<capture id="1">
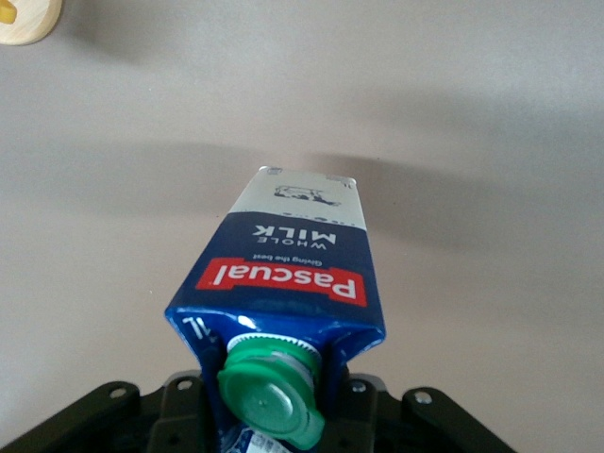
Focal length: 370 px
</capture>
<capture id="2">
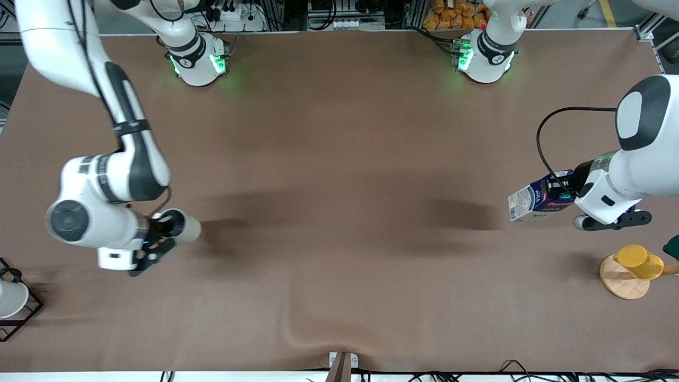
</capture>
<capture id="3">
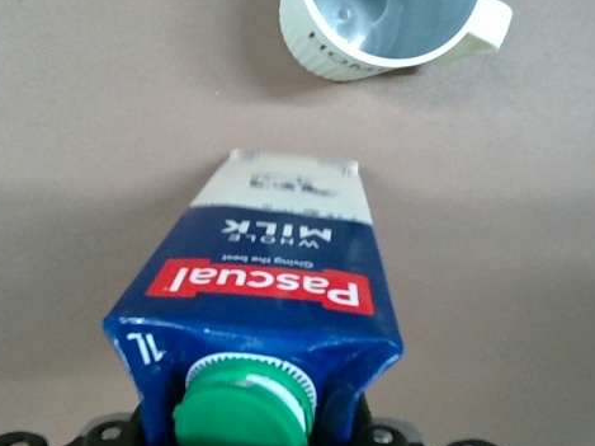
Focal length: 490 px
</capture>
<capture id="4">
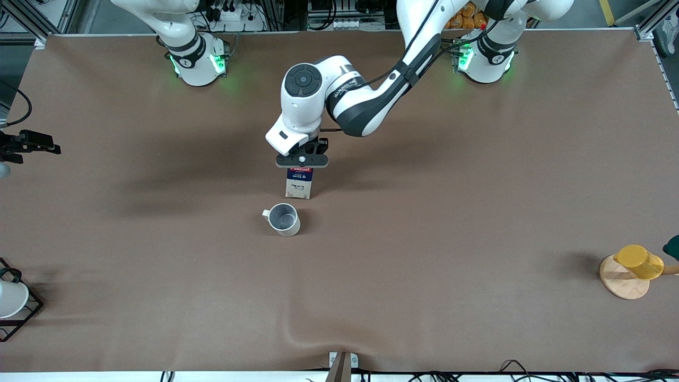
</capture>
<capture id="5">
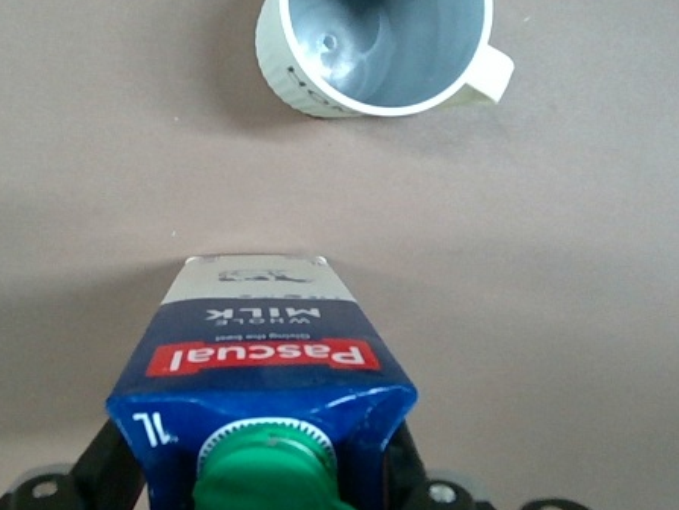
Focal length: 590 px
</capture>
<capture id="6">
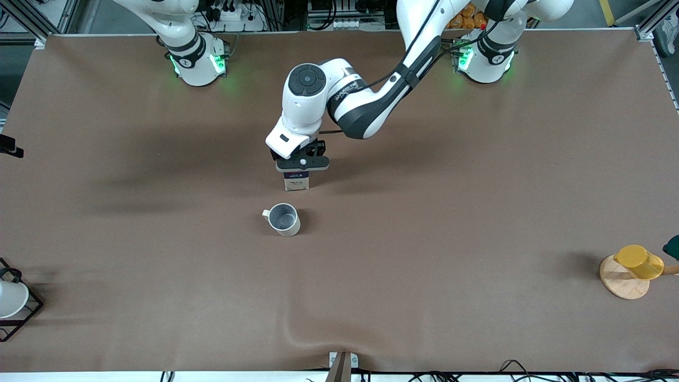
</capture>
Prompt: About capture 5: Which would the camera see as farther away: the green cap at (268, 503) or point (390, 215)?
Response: point (390, 215)

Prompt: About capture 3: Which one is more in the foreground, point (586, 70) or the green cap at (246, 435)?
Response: green cap at (246, 435)

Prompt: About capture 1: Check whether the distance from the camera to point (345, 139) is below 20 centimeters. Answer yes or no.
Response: No

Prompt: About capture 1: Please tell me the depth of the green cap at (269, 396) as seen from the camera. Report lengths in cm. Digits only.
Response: 11.2

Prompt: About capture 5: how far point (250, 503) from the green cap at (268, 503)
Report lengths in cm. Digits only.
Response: 0.4

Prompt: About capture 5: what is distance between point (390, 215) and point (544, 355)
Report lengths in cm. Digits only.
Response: 13.3

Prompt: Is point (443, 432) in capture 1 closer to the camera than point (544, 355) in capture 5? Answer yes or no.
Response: Yes

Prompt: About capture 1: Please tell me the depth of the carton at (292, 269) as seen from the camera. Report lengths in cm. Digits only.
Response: 13.7

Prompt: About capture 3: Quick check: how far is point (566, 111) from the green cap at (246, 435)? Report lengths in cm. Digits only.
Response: 30.9

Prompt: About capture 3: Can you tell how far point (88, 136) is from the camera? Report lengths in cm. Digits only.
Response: 28.2

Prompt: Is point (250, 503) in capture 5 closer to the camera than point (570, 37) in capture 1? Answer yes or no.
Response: Yes

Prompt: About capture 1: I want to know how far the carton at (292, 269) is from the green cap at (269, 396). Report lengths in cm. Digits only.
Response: 4.5

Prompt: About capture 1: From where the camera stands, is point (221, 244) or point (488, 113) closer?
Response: point (221, 244)

